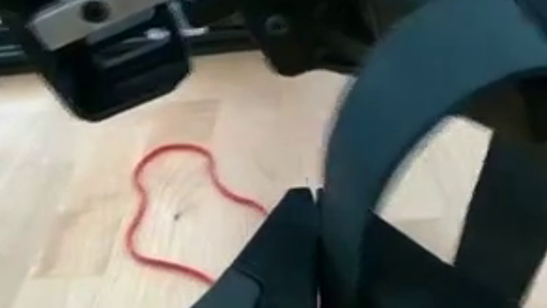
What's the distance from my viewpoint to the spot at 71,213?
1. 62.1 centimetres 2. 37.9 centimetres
2

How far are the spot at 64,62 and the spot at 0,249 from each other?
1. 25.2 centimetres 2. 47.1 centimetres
1

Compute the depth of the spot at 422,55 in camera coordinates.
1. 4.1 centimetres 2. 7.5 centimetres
2

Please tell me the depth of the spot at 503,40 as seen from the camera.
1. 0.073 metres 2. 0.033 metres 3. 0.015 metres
1

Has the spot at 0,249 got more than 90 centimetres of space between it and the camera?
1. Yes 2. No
2

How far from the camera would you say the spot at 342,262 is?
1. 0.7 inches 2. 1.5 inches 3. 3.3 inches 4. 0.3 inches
3

